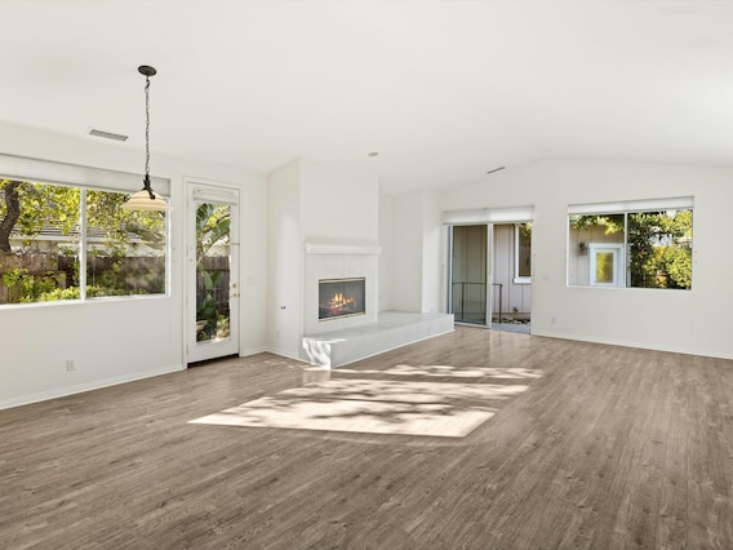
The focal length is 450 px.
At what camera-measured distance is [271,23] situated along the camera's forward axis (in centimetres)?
331

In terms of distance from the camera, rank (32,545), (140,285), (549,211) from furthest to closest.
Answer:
(549,211) → (140,285) → (32,545)

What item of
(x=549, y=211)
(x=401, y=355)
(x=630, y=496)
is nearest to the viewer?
(x=630, y=496)

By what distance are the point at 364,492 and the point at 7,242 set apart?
4.18 metres

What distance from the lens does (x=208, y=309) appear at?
6.13m

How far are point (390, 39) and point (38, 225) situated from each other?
391 centimetres

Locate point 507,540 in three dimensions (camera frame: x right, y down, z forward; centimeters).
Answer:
(73, 136, 230)

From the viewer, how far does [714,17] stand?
8.45ft

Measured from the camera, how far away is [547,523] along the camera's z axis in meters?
2.45

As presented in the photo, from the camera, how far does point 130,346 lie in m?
5.23

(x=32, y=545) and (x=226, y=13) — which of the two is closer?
(x=32, y=545)

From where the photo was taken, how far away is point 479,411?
13.8 ft

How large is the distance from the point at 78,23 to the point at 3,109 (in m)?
1.71

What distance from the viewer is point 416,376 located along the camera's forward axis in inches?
215

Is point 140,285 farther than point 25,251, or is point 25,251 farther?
point 140,285

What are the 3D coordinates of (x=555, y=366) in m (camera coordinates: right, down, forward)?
(2.54, 1.22, 6.02)

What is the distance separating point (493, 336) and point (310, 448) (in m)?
5.64

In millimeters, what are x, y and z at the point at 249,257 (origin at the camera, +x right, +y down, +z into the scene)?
(-1697, -253, 6520)

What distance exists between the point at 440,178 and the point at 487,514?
268 inches

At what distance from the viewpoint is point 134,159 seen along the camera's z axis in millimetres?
5203

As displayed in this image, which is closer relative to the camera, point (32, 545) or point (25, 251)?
point (32, 545)

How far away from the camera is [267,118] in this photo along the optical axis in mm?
4965

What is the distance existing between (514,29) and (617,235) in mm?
5602
